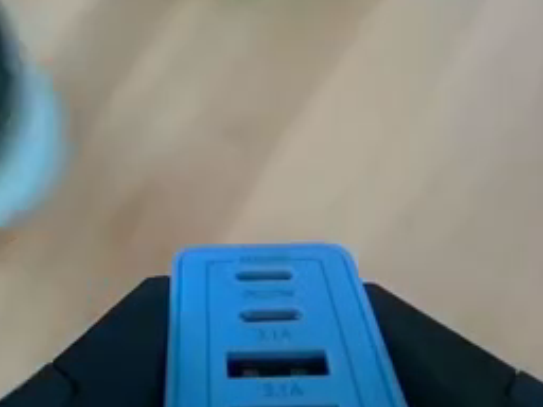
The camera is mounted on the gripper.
what is distance of point (x=56, y=102) to the camera
Report lengths in cm. Around 37.9 cm.
Quick one: depth of the blue charger block at (x=283, y=376)? Report lengths in cm. Around 8.2 cm.
From the camera's point of view, is point (x=62, y=378) more than 4 cm away? (Y/N) Y.
Point (x=107, y=382) and point (x=88, y=54): which one is nearer to the camera? Point (x=107, y=382).
Compute the depth of point (x=274, y=333) in camera coordinates. Report lengths in cm. Around 8.4 cm.
Next, the distance between point (x=62, y=378) and the blue charger block at (x=283, y=376). Report lengths in cm. Around 2.6 cm.
